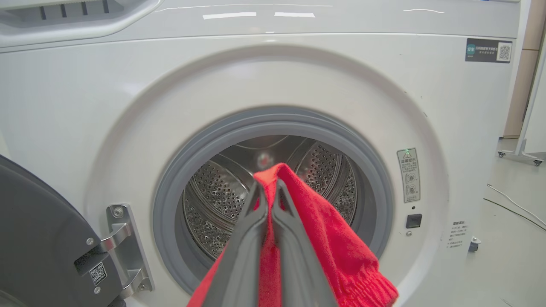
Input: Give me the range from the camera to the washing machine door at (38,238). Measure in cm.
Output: 15.5 cm
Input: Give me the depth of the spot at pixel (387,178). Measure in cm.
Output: 24.8 cm
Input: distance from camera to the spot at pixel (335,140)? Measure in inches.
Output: 8.9 in
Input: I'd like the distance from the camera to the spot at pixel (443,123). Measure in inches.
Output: 8.8 in
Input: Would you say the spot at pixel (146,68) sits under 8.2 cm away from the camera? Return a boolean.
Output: False
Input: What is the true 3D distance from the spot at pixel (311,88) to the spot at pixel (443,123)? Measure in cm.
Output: 14.9 cm
